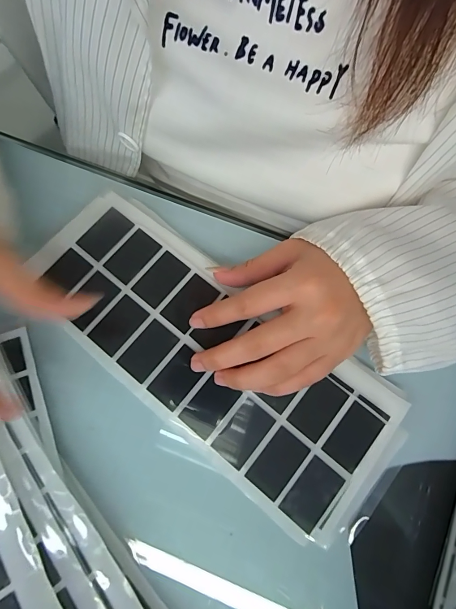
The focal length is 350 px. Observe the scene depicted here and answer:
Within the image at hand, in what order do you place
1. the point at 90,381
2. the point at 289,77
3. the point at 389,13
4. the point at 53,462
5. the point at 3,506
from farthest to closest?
the point at 90,381
the point at 53,462
the point at 3,506
the point at 289,77
the point at 389,13

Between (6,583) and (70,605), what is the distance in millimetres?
38

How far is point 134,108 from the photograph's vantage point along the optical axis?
0.717ft

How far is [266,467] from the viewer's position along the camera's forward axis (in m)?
0.226

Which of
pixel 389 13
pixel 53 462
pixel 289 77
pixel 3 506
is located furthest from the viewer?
pixel 53 462

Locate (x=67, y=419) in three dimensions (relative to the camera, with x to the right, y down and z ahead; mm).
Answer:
(-111, 80, 241)

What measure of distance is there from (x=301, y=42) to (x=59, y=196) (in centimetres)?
21.0

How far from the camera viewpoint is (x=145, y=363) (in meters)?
0.245

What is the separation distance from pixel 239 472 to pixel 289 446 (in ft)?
0.121

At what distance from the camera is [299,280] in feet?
0.674

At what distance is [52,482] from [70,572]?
5.1 cm

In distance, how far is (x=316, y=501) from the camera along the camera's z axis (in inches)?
8.74

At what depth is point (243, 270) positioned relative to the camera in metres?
0.247

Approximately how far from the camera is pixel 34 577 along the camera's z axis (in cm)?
20.1

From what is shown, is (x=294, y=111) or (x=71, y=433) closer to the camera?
(x=294, y=111)

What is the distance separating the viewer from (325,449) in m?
0.230

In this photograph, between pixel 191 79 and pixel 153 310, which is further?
pixel 153 310

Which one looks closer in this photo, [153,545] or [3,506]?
[3,506]

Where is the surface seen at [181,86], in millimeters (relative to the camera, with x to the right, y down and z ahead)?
(-27, -125, 200)

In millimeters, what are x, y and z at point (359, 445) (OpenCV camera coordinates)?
(87, 93, 230)

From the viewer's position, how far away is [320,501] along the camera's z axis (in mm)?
222

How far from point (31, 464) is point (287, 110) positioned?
0.860 feet

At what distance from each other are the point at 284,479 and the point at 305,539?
0.036 meters
